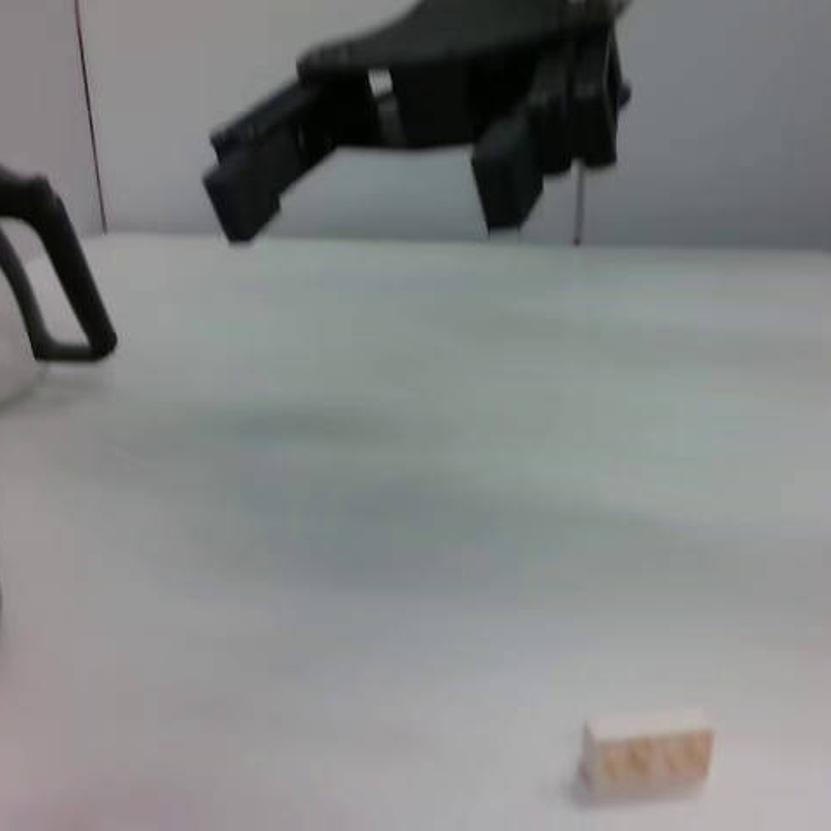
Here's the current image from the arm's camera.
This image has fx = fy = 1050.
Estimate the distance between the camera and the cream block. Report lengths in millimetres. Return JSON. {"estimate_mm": 269}
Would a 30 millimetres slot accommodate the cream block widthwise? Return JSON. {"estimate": true}
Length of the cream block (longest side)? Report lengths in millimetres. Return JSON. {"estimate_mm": 32}
